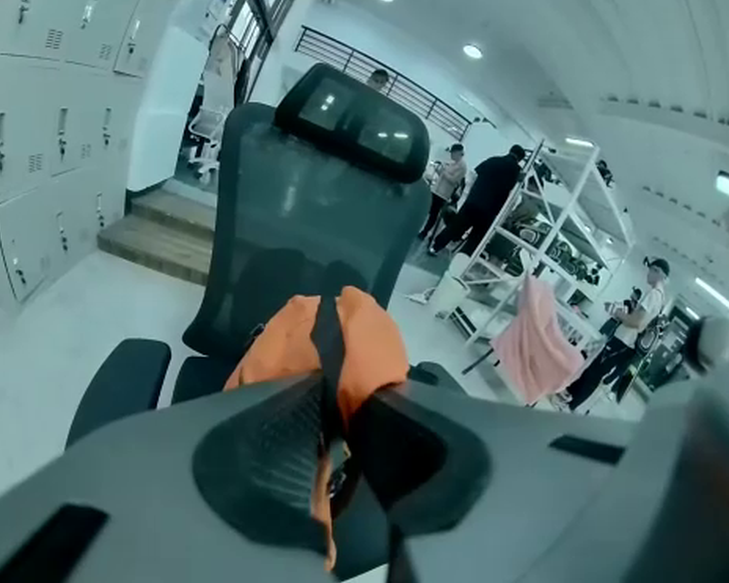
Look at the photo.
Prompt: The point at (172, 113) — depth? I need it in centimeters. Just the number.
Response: 93.7

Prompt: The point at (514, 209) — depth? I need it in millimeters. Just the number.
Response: 2064

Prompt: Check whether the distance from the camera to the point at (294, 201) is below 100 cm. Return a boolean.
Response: True

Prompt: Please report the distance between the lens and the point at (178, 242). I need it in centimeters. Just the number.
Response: 113.4

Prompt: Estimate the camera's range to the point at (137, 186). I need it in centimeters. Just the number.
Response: 95.2

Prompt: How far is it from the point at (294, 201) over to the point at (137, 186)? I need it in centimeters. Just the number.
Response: 138.4

